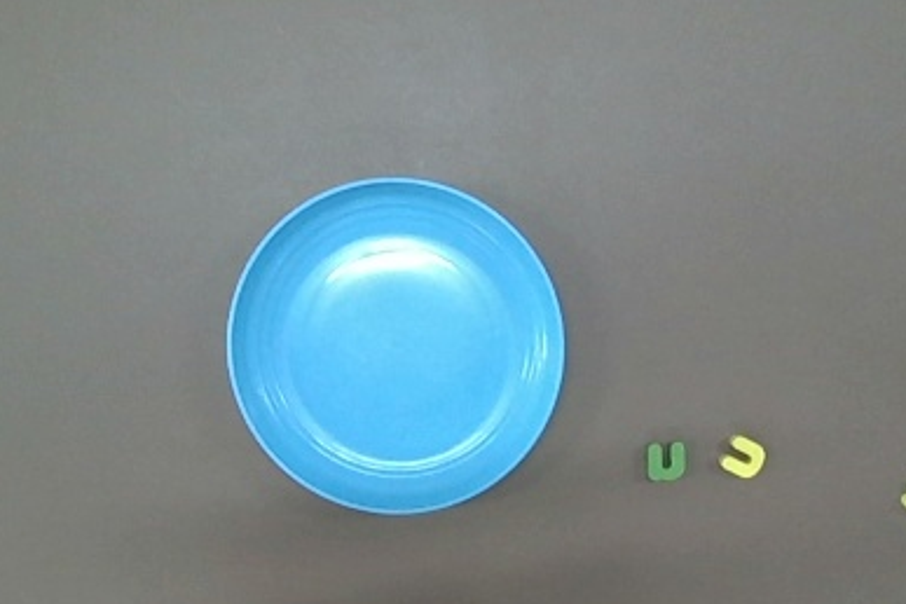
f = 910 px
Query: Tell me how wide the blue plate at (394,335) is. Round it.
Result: approximately 20 centimeters
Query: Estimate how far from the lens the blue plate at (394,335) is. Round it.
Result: approximately 55 centimeters
